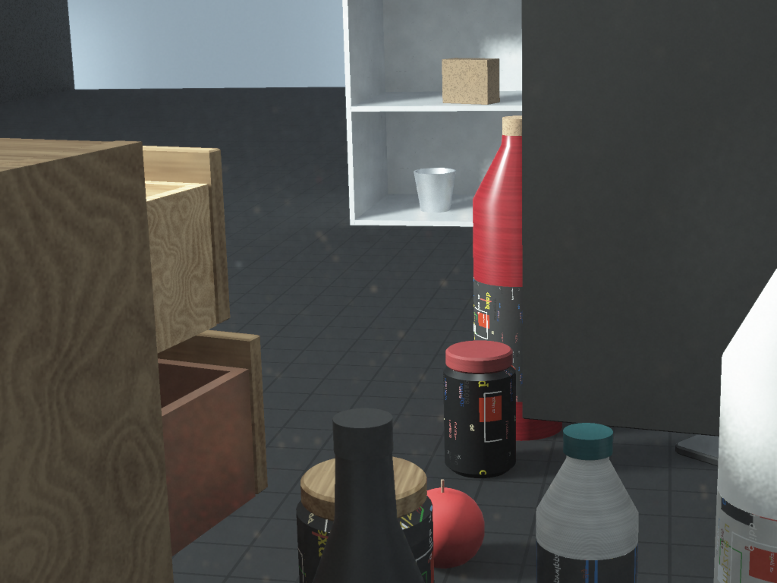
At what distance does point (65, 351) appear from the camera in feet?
1.905

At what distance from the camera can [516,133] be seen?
121.8 centimetres

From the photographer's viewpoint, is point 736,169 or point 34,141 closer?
point 34,141

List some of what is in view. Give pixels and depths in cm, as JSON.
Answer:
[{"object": "bottle", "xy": [586, 515], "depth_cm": 76.6}]

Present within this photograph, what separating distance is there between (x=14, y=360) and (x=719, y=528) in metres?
0.406

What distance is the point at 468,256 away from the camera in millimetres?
2091

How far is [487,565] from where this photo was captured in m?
0.997

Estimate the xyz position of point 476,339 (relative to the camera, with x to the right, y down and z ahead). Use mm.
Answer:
(87, 48, 1271)

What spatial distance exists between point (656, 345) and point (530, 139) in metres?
0.164

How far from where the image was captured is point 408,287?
6.225ft

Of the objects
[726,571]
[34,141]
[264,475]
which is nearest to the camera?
[34,141]

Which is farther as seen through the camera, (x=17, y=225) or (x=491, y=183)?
(x=491, y=183)

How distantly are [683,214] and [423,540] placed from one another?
274 mm

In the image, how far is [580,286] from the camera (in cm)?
88.0

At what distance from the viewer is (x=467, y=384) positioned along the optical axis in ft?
3.755

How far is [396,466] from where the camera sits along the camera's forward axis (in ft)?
2.625

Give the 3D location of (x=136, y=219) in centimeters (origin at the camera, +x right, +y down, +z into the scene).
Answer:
(-12.2, -3.5, 62.2)

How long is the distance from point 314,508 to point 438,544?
8.89 inches
